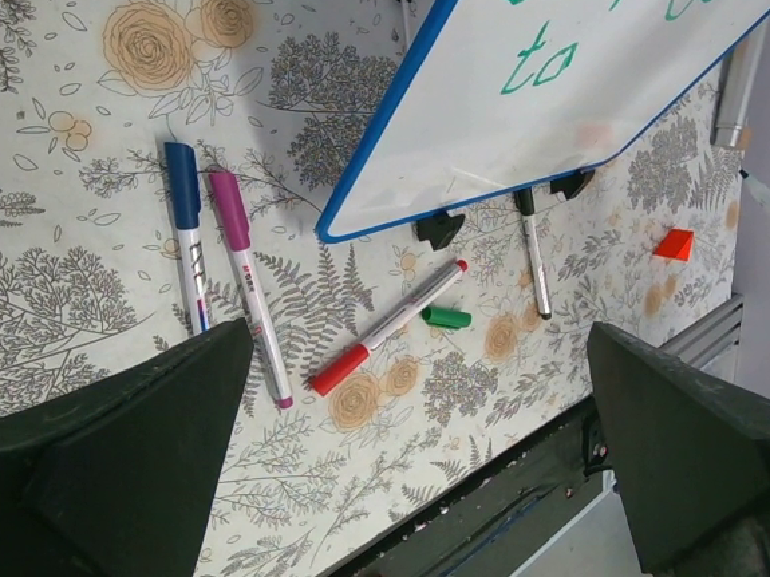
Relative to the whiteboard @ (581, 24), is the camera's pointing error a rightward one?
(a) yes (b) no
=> b
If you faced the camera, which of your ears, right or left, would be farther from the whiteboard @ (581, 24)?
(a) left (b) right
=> b
